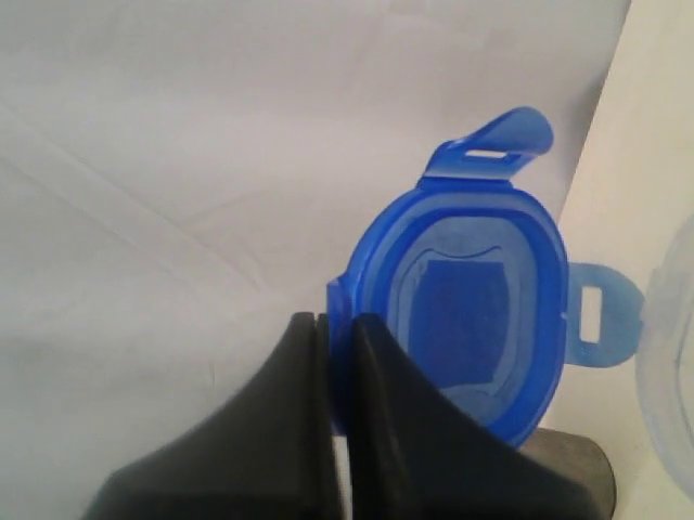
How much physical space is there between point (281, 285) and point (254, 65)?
0.567ft

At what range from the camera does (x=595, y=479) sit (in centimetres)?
35.2

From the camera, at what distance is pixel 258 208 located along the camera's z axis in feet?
1.382

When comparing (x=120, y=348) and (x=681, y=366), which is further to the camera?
(x=120, y=348)

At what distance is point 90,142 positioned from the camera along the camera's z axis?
0.393 meters

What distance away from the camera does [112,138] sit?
39.4cm

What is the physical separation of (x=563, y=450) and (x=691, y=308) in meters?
0.121

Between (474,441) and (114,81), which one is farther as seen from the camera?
(114,81)

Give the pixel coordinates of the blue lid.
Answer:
[467, 294]

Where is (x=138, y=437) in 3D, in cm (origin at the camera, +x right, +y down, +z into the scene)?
(-17.0, 16.6, 44.4)

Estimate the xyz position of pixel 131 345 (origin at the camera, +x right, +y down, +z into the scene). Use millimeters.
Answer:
(-169, 87, 427)

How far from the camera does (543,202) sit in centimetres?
45.8

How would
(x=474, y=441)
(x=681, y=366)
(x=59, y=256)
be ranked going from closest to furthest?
1. (x=474, y=441)
2. (x=681, y=366)
3. (x=59, y=256)

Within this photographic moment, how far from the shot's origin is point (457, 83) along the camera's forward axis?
1.398ft

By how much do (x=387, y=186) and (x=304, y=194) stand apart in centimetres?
6.9

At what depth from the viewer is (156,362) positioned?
433 mm

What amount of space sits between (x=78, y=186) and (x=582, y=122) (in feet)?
1.315

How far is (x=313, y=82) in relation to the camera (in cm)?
40.8
